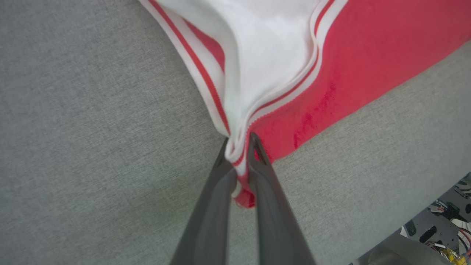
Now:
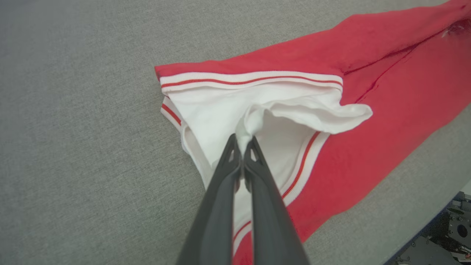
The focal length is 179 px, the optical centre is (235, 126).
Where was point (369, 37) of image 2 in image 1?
out of view
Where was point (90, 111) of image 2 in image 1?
[82, 69]
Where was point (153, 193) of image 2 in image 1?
[186, 179]
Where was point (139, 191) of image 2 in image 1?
[168, 177]
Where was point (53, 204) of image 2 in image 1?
[59, 194]
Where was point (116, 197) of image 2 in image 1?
[139, 184]
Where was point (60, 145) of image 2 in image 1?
[49, 118]
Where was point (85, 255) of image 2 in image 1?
[113, 246]
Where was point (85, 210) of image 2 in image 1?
[103, 200]
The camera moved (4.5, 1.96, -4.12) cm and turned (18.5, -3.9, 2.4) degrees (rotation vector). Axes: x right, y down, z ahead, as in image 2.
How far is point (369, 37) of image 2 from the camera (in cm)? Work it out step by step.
In image 1: out of view, so can't triangulate
Estimated depth ≈ 19.4 cm
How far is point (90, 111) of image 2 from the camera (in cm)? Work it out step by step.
In image 1: (82, 69)
Lens distortion: too large to triangulate
Estimated depth ≈ 16.8 cm
